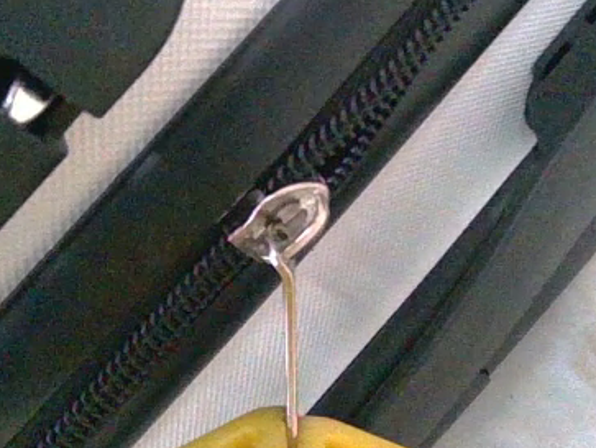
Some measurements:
1. is pixel (x=506, y=261) behind pixel (x=183, y=253) depth-wise
Write 1 for yes and 0 for no.
1
2. is pixel (x=207, y=58) behind pixel (x=411, y=393) depth-wise
Write 1 for yes and 0 for no.
0
3. is pixel (x=22, y=437) behind pixel (x=539, y=240) depth-wise
Write 1 for yes and 0 for no.
0
4. Distance from camera to pixel (x=424, y=58): does it exceed 3.6 cm? Write 1 for yes and 0 for no.
1
5. In three-dimensional space, how far apart are pixel (x=424, y=58) and pixel (x=183, y=253)?
~4.2 cm
